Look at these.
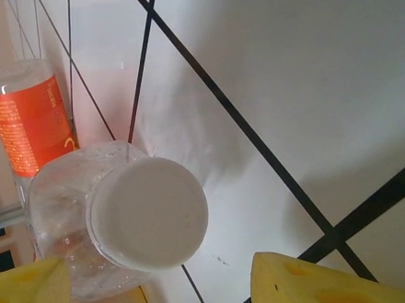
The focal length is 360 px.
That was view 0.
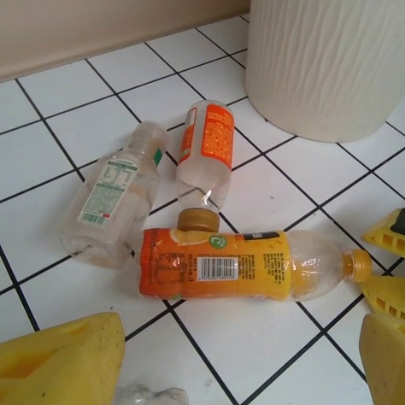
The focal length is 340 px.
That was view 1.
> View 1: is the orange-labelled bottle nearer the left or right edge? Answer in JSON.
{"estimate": "right"}
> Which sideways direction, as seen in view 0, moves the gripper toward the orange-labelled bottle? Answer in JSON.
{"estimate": "left"}
